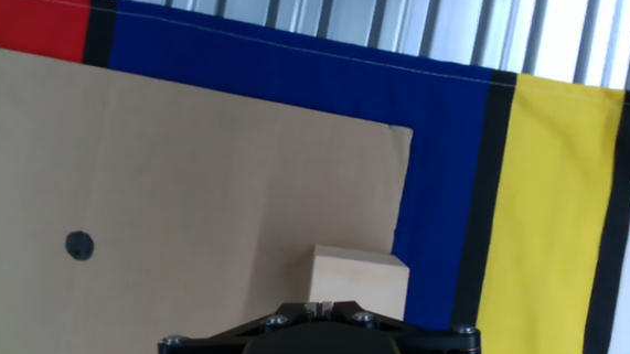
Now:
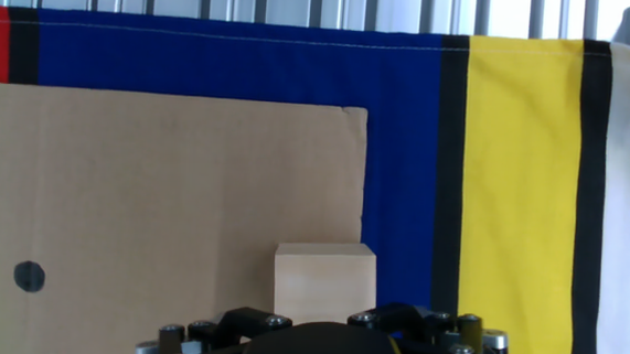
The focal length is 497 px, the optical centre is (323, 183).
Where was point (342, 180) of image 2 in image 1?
[381, 193]
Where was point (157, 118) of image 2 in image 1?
[215, 114]
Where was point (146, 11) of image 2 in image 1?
[217, 13]
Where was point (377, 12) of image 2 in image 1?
[433, 39]
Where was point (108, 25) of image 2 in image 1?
[181, 22]
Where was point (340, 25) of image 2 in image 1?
[396, 47]
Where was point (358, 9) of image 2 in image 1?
[415, 34]
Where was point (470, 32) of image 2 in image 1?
[518, 69]
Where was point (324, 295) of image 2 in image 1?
[357, 299]
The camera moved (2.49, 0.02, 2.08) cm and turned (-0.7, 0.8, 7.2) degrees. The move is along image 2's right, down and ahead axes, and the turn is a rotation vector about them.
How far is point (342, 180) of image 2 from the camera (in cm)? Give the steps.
Same point in image 1: (381, 193)
Lens distortion: small
With the camera's turn undone = (381, 193) rotated by (0.7, -0.8, -7.2) degrees = (374, 180)
Disparity in x = 374 − 342 = 32 px
Pixels from centre = 374 − 323 = 51 px
Depth = (focal length × move right − pixels from centre × move ahead) / disparity = (497 × 2.49 − 51 × 2.08) / 32 = (1237.53 − 106.08) / 32 = 1131.45 / 32 = 35.4 cm
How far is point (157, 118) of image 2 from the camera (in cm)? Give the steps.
Same point in image 1: (215, 114)
Lens distortion: small
With the camera's turn undone = (215, 114) rotated by (0.7, -0.8, -7.2) degrees = (199, 122)
Disparity in x = 199 − 157 = 42 px
Pixels from centre = 199 − 323 = -124 px
Depth = (focal length × move right − pixels from centre × move ahead) / disparity = (497 × 2.49 − (-124) × 2.08) / 42 = (1237.53 − (-257.92)) / 42 = 1495.45 / 42 = 35.6 cm
